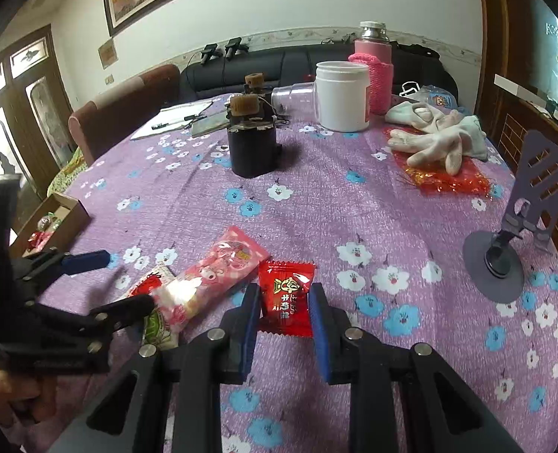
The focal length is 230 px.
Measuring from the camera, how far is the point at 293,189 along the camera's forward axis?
9.37 inches

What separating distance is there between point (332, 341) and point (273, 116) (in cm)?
35.9

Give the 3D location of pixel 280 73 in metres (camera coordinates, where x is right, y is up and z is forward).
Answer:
(0.001, 0.904, 1.141)

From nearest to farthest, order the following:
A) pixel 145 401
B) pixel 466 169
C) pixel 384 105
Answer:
pixel 145 401
pixel 466 169
pixel 384 105

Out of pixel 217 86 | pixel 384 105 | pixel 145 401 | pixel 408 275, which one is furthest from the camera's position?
pixel 217 86

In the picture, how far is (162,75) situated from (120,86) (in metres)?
0.397

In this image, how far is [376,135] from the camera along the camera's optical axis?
30.6cm

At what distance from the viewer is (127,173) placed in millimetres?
345

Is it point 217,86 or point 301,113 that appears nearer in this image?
point 301,113

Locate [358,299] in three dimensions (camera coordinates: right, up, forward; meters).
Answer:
(0.056, -0.051, 0.149)

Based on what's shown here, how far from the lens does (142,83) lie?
1167 millimetres

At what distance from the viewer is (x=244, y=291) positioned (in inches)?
6.54

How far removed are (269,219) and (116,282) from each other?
170mm

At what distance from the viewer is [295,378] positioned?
0.388 feet

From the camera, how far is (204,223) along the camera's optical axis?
22.4cm

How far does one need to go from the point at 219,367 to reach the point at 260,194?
19.3cm

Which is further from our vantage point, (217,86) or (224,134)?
(217,86)

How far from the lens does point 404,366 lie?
0.057m

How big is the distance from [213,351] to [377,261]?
141mm

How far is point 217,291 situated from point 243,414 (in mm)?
87

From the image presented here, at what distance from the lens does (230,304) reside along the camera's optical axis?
0.160m

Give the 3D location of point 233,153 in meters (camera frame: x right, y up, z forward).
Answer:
(-0.052, 0.084, 0.250)
